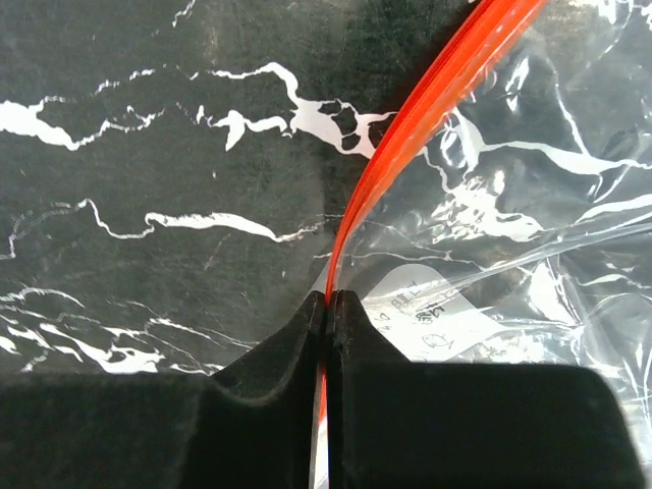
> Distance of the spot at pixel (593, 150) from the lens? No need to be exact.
12 centimetres.
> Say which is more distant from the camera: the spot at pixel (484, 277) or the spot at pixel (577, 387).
The spot at pixel (484, 277).
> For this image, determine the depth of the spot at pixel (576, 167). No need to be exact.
13 centimetres.
